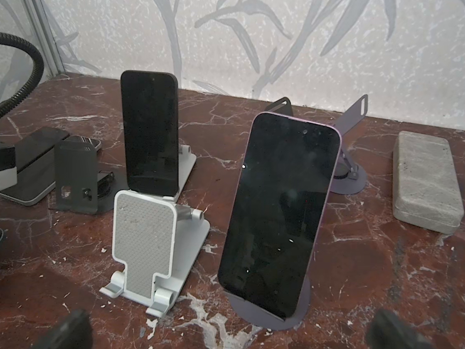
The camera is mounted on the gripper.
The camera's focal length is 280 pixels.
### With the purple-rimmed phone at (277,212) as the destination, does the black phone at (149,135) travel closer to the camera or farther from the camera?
closer

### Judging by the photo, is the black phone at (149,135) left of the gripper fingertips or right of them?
left

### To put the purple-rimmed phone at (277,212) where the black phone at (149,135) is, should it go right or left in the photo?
left

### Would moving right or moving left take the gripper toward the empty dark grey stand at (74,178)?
left

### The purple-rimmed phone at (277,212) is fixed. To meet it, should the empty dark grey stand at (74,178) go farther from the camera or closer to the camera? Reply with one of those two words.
closer

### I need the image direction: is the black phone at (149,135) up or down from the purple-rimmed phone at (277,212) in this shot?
up

